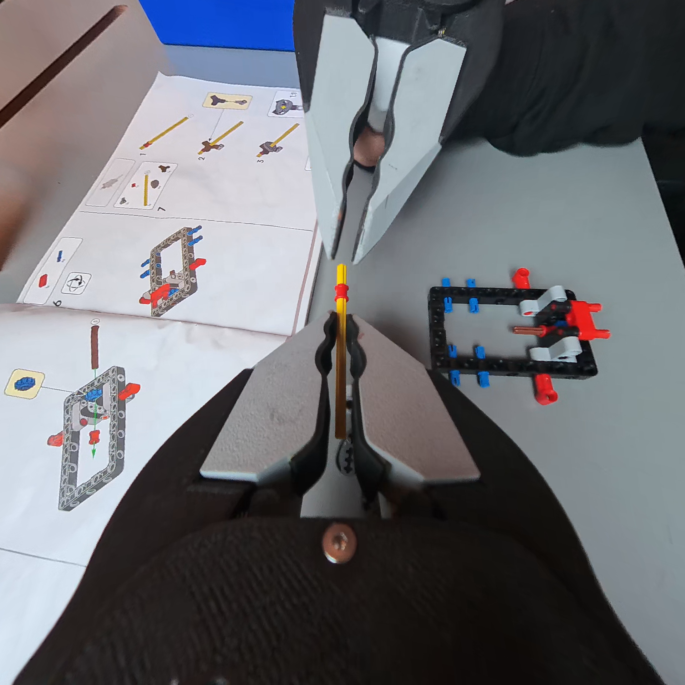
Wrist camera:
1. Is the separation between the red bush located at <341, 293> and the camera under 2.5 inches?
No.
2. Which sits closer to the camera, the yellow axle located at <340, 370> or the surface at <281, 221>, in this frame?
The yellow axle located at <340, 370>.
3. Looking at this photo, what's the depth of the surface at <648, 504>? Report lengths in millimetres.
142 millimetres.
